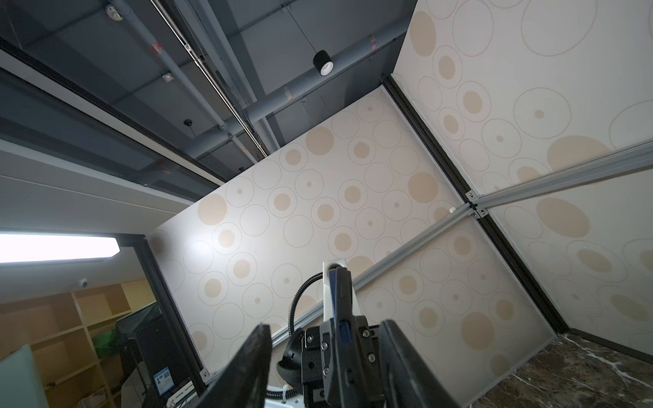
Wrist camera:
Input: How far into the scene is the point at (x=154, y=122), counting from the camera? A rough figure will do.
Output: About 2.69 metres.
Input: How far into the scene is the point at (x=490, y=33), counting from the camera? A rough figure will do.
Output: About 0.49 metres.
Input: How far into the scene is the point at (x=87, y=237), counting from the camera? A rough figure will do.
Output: About 0.58 metres.
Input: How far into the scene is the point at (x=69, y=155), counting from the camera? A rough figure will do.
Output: About 1.98 metres.
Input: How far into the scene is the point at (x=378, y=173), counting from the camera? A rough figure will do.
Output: About 0.82 metres.
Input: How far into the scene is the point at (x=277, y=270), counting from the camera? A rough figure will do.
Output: About 0.77 metres.
